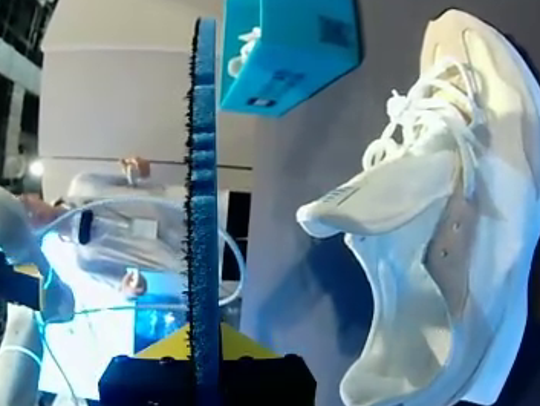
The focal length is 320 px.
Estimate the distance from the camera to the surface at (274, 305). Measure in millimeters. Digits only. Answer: 689
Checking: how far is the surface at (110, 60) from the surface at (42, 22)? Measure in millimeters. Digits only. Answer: 5425
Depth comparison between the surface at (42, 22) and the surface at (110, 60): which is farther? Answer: surface at (42, 22)
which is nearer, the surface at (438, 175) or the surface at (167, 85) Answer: surface at (438, 175)
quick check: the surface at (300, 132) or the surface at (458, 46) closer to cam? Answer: surface at (458, 46)
